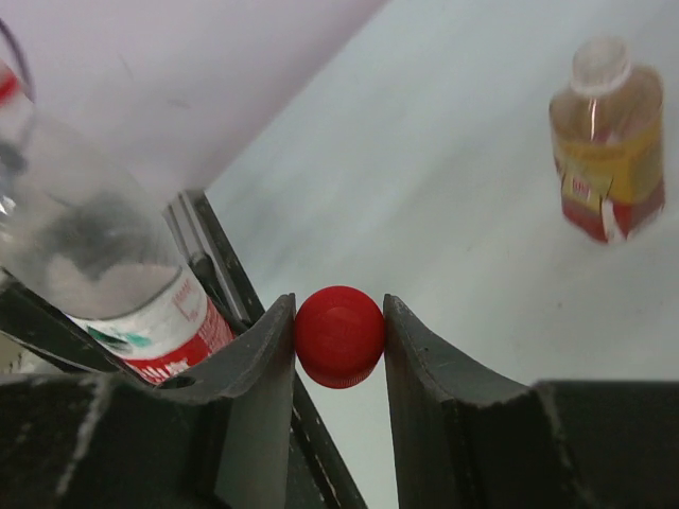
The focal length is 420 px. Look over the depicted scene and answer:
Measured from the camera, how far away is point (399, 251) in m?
0.47

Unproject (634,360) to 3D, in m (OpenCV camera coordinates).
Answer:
(0.222, 0.078, 0.313)

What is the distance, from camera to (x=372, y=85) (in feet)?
2.10

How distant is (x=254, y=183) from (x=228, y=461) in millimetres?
665

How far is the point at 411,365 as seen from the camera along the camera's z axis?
86 mm

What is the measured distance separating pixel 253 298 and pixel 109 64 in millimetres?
430

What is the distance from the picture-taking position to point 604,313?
1.107 feet

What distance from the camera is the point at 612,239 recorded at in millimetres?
345

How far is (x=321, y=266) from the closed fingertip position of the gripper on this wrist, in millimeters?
380

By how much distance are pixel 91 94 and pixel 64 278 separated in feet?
2.04

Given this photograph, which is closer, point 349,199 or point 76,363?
point 76,363

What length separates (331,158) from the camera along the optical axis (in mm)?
615

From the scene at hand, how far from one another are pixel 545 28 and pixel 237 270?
0.52m

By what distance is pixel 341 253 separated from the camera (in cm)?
52.1

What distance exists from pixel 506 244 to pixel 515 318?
77 millimetres

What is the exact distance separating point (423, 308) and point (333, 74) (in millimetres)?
475

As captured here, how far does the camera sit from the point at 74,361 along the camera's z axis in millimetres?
236

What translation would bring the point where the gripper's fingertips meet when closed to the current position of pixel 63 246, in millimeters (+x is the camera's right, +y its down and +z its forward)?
(-104, -21, 4)

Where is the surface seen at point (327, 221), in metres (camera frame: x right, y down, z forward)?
(-0.023, -0.049, 0.561)

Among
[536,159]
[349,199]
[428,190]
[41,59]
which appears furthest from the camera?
[41,59]

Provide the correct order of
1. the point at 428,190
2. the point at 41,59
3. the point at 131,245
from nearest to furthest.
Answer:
the point at 131,245
the point at 428,190
the point at 41,59

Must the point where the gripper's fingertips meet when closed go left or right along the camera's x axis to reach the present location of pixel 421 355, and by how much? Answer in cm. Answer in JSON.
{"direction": "right", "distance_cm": 1.8}

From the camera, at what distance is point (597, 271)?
0.35 meters

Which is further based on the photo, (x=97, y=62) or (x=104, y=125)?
(x=104, y=125)

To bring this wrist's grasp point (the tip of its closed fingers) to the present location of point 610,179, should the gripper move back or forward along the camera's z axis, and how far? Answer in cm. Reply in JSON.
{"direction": "forward", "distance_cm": 13.3}

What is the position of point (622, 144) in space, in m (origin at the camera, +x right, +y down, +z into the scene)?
(0.174, -0.071, 0.257)
